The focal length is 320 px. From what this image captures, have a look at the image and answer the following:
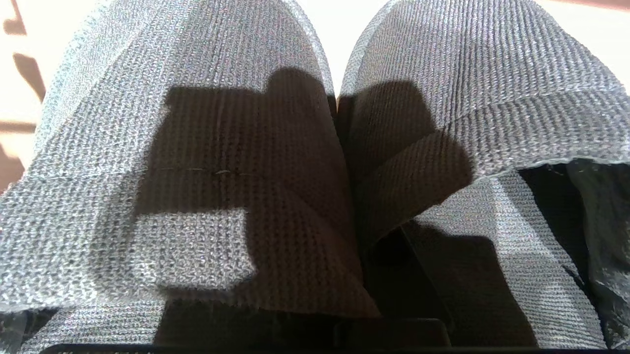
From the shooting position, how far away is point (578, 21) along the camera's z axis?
0.373 metres

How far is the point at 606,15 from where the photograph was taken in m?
0.370

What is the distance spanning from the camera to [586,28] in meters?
0.376

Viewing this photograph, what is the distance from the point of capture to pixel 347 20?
37.1 cm
